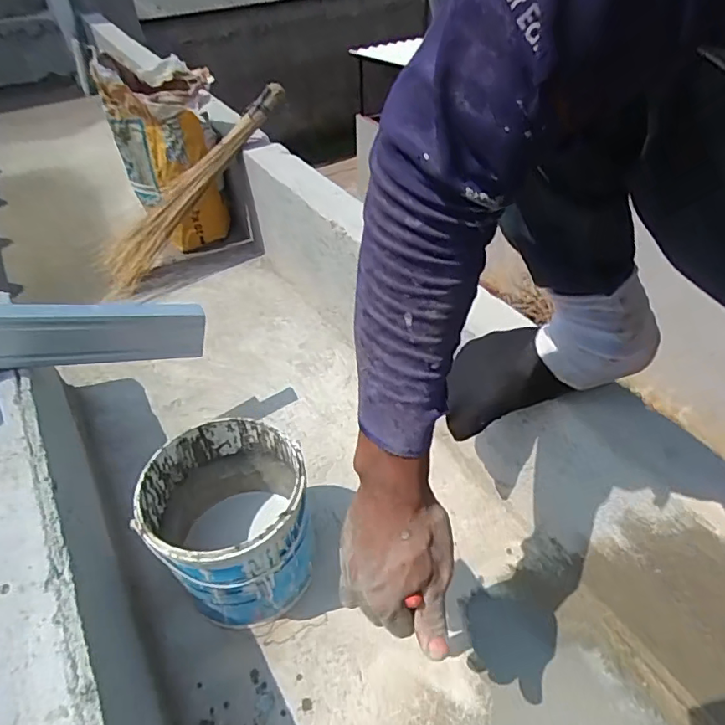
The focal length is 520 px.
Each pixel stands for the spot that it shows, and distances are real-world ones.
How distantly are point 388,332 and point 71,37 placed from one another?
223.1 cm

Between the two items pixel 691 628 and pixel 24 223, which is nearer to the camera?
pixel 691 628

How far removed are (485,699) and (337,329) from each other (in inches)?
25.29

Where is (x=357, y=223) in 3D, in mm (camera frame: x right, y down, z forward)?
(-8, -229, 863)

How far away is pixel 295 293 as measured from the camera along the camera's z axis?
1118mm

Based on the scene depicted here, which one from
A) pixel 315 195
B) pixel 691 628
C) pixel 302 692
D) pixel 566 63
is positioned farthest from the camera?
pixel 315 195

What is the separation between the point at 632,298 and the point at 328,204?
1.843ft

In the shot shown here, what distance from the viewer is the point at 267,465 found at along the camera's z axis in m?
0.688

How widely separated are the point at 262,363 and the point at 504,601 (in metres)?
0.563

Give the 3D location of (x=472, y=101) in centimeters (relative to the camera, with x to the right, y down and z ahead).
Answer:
(5.2, -12.2, 24.6)

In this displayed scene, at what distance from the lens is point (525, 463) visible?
2.225 feet

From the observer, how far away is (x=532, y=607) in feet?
2.095

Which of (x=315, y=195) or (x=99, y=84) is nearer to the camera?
(x=315, y=195)

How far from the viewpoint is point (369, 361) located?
0.352 m

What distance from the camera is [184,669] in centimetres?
59.6

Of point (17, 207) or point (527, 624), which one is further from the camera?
point (17, 207)

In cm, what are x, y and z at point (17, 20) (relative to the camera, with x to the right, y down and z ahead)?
(-119.2, -118.1, 180.5)

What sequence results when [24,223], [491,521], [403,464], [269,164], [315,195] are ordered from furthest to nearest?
[24,223] → [269,164] → [315,195] → [491,521] → [403,464]

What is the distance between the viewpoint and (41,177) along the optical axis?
1.497 meters

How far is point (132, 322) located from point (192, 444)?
18.9cm

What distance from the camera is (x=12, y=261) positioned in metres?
1.184

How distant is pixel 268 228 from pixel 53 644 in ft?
2.849

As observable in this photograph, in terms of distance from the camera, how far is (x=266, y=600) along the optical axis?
23.62 inches
